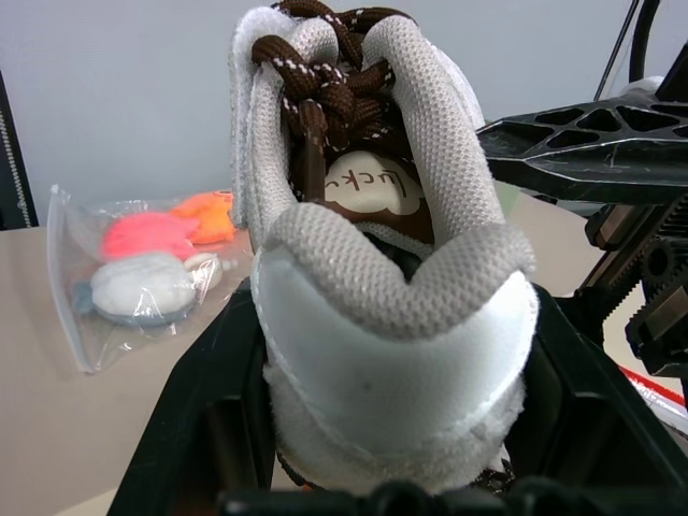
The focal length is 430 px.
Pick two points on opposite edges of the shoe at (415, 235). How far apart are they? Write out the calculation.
Physical size ≈ 4.0 cm
Edges: (254, 267), (503, 218)
Apparent size = sqrt((503 - 254)^2 + (267 - 218)^2) = 254 px
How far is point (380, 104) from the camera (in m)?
0.092
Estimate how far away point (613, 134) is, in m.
0.092
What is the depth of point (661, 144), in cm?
9.1
